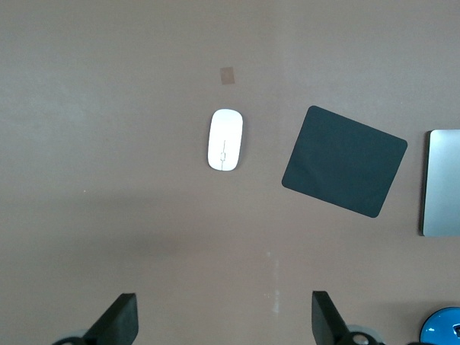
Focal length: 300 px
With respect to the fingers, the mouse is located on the left.
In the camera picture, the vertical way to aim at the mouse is up.
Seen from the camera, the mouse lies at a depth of 54.8 cm.
